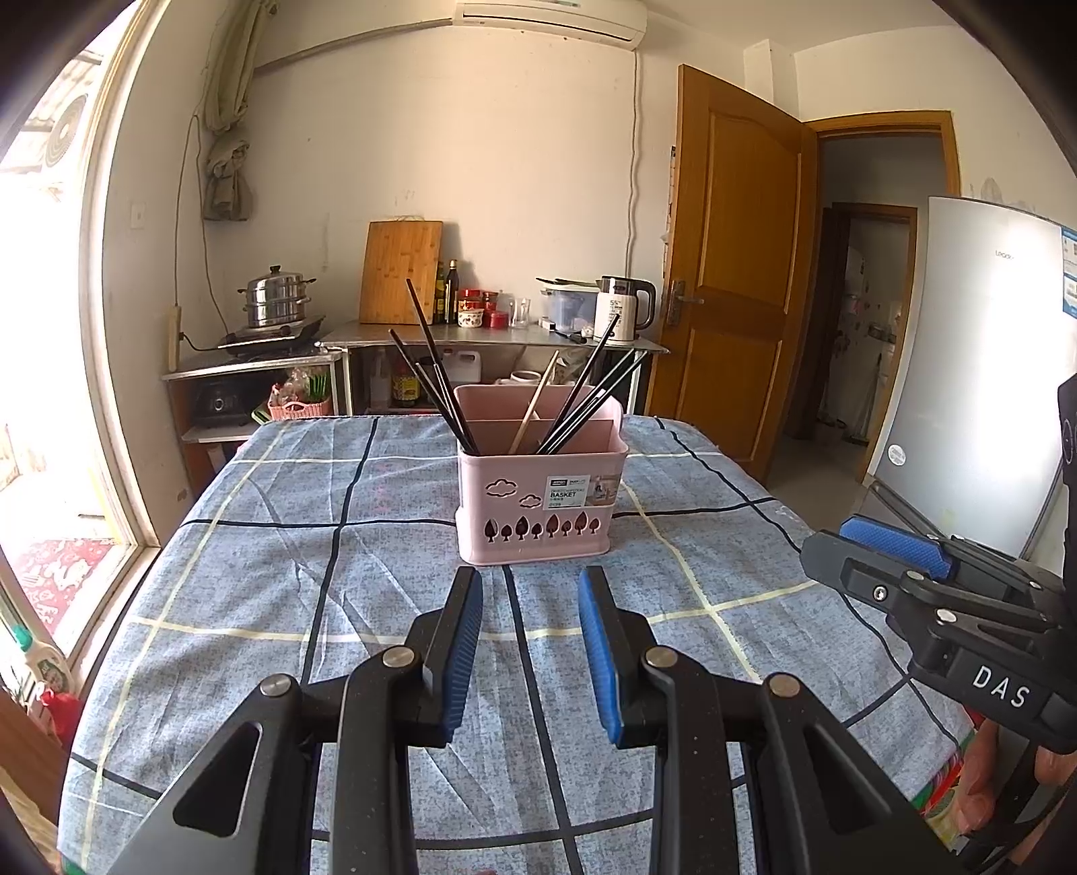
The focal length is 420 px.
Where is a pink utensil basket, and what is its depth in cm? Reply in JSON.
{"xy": [525, 509], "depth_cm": 36.0}
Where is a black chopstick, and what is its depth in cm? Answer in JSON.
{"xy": [450, 421], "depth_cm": 32.0}
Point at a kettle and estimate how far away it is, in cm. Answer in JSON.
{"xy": [618, 293], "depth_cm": 129.7}
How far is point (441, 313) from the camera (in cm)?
156.5
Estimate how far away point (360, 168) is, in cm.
125.3
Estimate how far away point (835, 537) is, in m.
0.119
